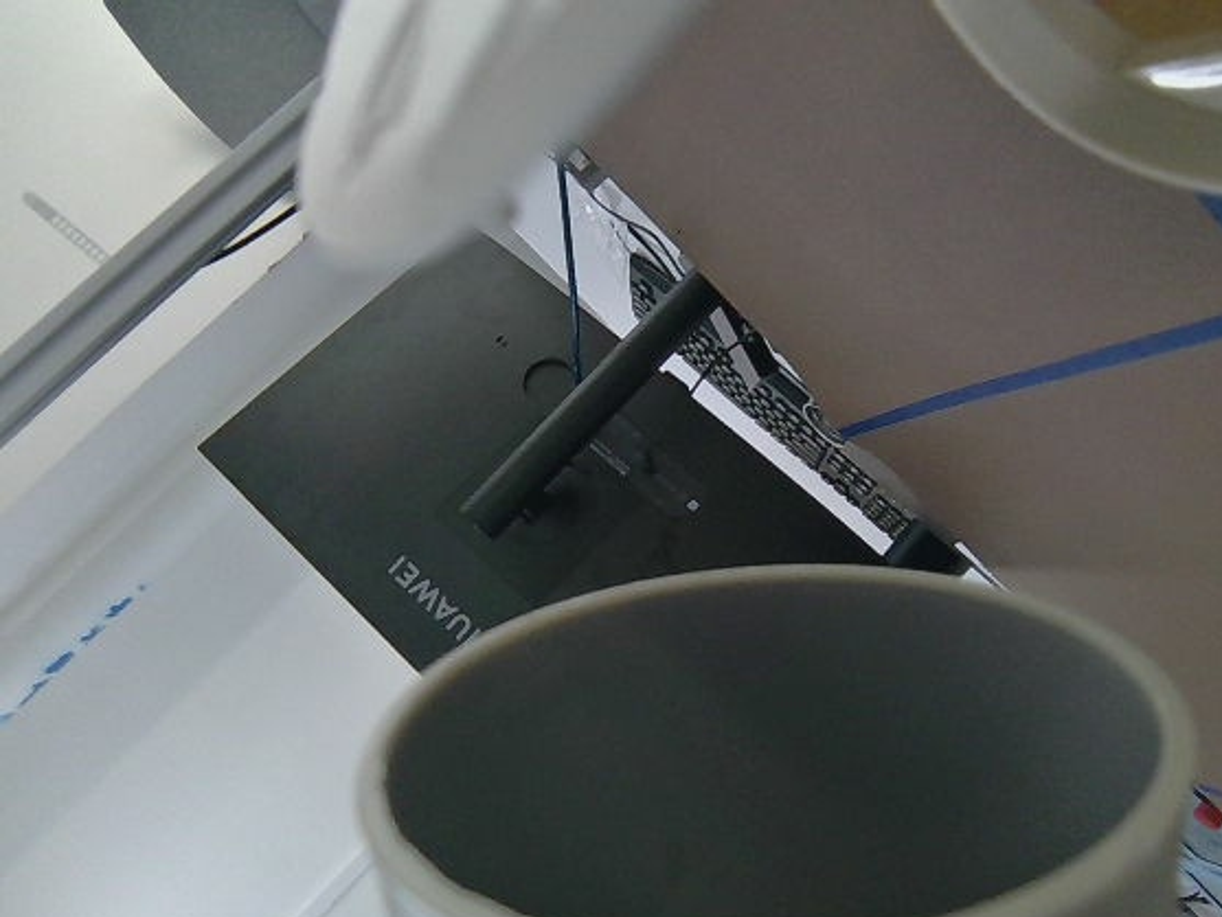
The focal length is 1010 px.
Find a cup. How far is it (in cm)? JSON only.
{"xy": [817, 810], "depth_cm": 14.9}
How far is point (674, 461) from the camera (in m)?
0.834
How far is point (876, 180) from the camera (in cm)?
47.2
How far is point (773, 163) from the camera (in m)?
0.527
